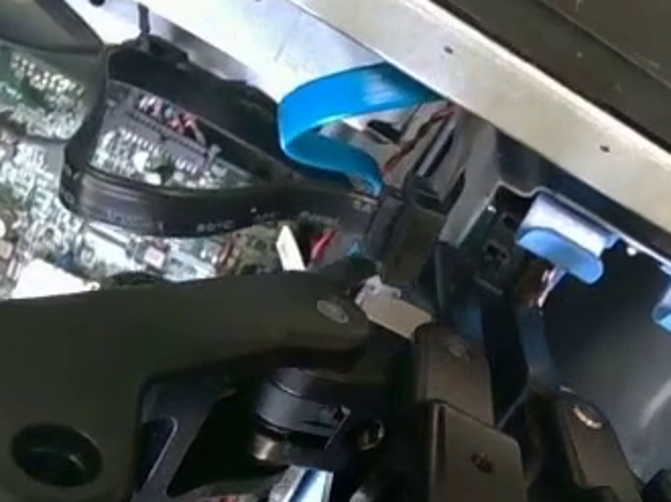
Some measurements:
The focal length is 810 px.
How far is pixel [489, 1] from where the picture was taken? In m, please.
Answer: around 0.115 meters
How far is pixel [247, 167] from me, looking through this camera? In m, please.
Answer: around 0.297 meters
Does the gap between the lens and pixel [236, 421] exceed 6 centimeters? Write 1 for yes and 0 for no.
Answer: 1
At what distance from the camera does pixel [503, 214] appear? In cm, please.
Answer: around 14.5 centimeters
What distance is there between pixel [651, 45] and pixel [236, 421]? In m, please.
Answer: around 0.078 meters
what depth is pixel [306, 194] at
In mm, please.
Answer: around 123 millimeters
